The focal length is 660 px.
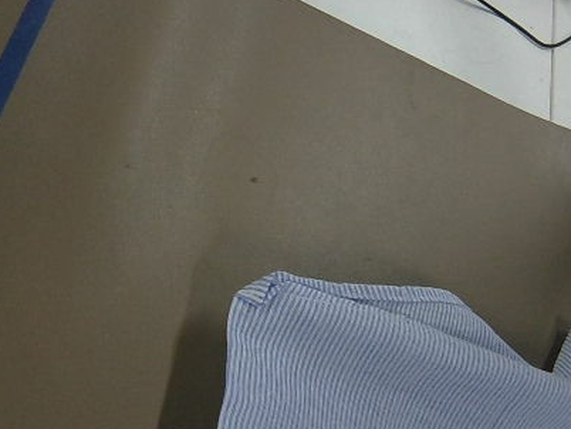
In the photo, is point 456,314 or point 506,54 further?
point 506,54

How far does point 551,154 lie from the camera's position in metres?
0.417

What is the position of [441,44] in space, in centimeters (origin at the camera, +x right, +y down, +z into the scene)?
(13.4, -14.6, 55.9)

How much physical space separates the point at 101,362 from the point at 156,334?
2.5cm

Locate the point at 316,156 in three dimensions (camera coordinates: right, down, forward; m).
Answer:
(0.016, -0.030, 0.342)

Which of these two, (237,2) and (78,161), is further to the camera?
(237,2)

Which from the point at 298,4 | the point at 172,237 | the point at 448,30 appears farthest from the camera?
the point at 448,30

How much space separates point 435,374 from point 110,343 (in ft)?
0.505

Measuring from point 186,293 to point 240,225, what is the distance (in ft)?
0.138

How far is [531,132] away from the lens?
41.5 centimetres

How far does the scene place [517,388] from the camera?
0.341 meters

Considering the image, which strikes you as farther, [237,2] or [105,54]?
[237,2]

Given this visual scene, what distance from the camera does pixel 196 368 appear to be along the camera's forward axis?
0.284 m

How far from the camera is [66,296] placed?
270mm

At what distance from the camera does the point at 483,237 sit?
1.225ft

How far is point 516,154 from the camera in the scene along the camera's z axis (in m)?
0.404

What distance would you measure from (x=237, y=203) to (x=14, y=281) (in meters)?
0.103

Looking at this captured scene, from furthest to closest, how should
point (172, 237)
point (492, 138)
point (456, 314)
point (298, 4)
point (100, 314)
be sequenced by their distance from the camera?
point (492, 138) > point (298, 4) > point (456, 314) > point (172, 237) > point (100, 314)

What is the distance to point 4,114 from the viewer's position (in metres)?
0.281

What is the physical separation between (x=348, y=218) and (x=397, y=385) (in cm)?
8.5

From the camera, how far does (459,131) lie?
1.279 feet

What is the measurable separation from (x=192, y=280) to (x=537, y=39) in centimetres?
46.8

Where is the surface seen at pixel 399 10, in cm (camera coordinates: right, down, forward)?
(9.7, -17.3, 55.1)
